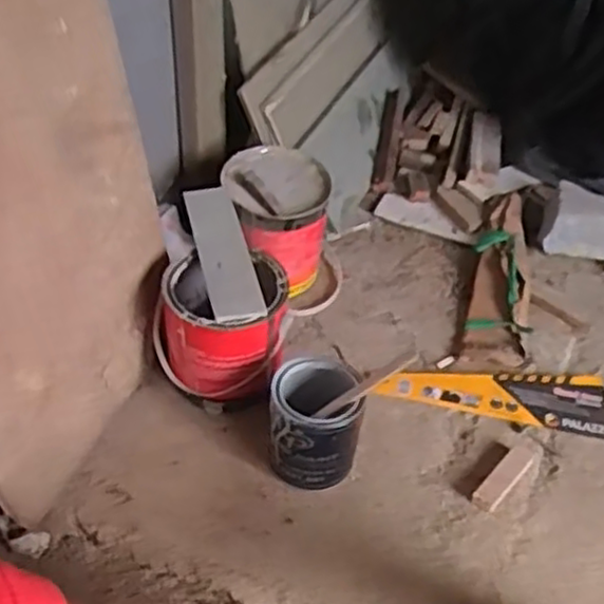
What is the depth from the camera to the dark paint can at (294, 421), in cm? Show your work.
Edge pixels: (316, 357), (316, 490)
Actual size across the line of sight: about 15.9 cm
Apparent size = 490 - 357 = 133 px
Focal length: about 750 px
Depth = focal length * actual size / apparent size = 750 * 15.9 / 133 = 89.7 cm
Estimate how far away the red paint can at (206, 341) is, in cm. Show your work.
Edge pixels: (193, 250), (194, 398)
Actual size across the line of sight: about 18.9 cm
Apparent size = sqrt((194 - 193)^2 + (398 - 250)^2) = 148 px
Depth = focal length * actual size / apparent size = 750 * 18.9 / 148 = 95.8 cm
